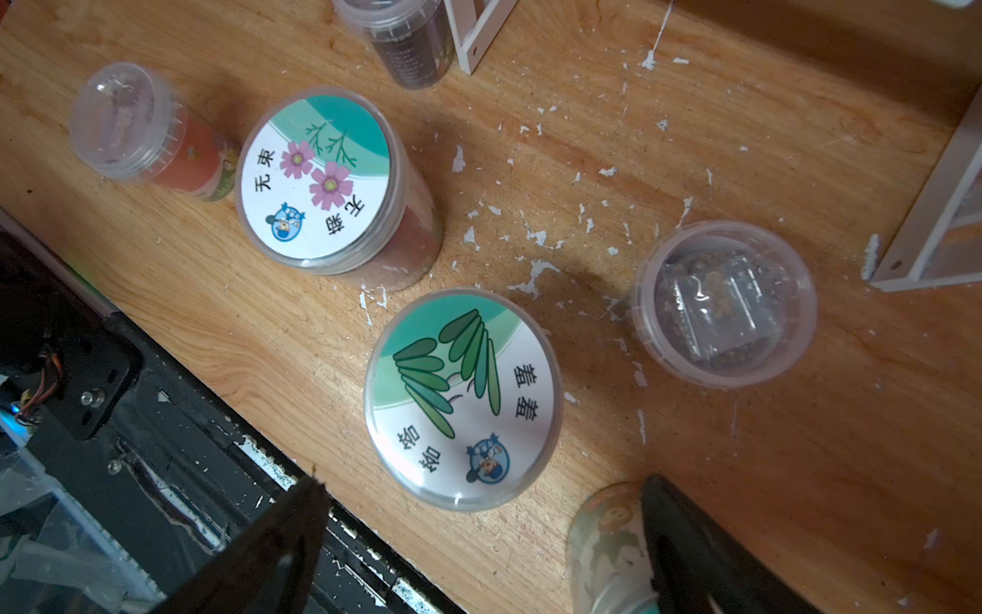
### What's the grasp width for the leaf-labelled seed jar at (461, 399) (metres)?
0.082 meters

